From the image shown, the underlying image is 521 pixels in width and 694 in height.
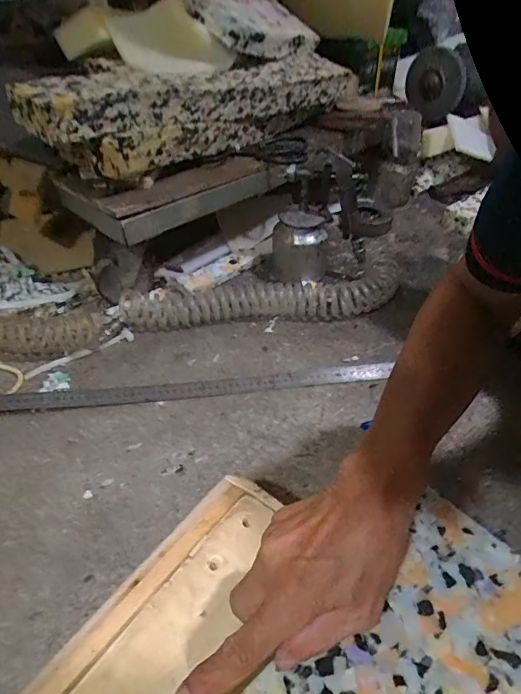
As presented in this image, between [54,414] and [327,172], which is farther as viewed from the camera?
[327,172]

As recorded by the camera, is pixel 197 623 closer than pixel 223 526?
Yes

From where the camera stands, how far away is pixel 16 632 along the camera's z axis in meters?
0.423

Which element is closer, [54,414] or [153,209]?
[54,414]

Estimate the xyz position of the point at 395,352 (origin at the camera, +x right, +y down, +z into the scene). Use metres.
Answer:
(0.213, 0.009, 0.713)

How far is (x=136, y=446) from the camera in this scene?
0.575 meters

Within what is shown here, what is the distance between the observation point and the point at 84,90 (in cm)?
64.9

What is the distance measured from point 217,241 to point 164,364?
1.091ft

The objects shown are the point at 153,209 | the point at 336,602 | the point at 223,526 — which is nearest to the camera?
the point at 336,602

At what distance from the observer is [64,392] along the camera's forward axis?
2.105ft

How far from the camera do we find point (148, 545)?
482mm

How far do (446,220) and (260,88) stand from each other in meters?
0.512

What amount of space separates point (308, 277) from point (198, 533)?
54.8 centimetres

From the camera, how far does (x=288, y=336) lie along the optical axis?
0.745 metres

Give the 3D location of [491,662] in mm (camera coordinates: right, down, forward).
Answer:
(153, 210, 299)

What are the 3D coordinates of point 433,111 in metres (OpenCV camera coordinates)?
(0.460, -0.627, 1.201)

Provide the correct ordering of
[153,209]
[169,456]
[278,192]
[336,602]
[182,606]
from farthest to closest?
1. [278,192]
2. [153,209]
3. [169,456]
4. [182,606]
5. [336,602]

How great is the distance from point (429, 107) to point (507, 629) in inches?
49.37

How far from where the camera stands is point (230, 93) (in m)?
0.792

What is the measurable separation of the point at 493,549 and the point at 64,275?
2.613 ft

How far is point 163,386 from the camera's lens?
2.124 feet

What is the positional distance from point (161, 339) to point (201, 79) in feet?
1.581

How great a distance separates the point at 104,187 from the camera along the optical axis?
0.695 m
